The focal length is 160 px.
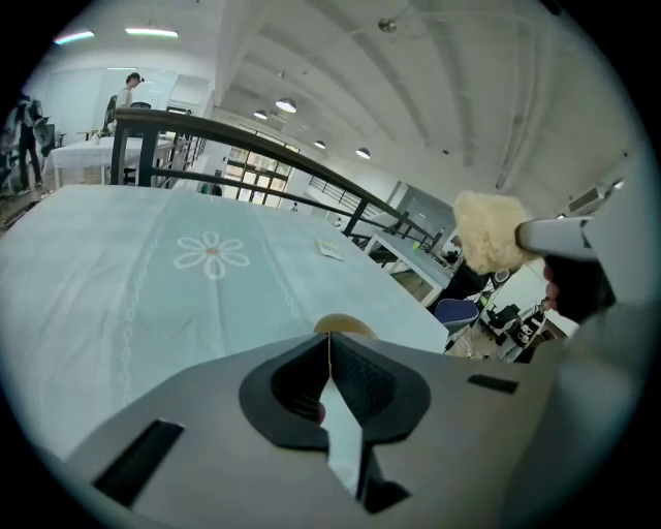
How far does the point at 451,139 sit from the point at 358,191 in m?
4.514

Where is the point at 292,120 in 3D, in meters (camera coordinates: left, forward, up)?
(1.243, 4.414, 4.973)

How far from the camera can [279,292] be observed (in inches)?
10.90

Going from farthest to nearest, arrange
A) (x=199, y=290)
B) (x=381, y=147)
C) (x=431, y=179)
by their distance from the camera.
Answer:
(x=381, y=147) > (x=431, y=179) > (x=199, y=290)

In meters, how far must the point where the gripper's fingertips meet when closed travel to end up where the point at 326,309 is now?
0.191

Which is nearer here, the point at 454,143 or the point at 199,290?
the point at 199,290

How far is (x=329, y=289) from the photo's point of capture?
13.94 inches

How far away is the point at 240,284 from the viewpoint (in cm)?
24.8

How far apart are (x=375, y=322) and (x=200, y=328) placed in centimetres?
31.9

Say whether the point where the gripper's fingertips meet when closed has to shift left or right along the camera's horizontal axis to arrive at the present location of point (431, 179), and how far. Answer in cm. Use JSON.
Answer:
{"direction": "right", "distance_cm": 331.4}

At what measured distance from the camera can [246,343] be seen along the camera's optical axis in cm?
17.5

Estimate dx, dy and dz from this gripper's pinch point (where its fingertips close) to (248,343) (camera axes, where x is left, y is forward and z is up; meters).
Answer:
(0.111, 0.066, -0.057)

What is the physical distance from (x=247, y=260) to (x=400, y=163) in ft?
20.088

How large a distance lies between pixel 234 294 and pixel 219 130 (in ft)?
2.178

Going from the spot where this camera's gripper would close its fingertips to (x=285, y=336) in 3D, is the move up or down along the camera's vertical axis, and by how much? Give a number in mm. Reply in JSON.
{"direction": "down", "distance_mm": 60}

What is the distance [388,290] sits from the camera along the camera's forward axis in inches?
19.04

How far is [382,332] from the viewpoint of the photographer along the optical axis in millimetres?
306

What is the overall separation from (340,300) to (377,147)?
663.9cm

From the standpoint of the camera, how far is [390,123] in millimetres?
3696

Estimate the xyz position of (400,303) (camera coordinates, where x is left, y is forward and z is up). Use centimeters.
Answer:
(-22.6, 45.0, -13.7)

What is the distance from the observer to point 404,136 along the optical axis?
4.027 m

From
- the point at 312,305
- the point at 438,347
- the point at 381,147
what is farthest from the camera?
the point at 381,147

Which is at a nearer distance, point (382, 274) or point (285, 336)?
point (285, 336)

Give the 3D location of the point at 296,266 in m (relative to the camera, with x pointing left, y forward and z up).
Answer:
(0.074, 0.373, -0.017)

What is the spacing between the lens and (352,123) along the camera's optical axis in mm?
4545

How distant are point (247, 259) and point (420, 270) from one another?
46.41 inches
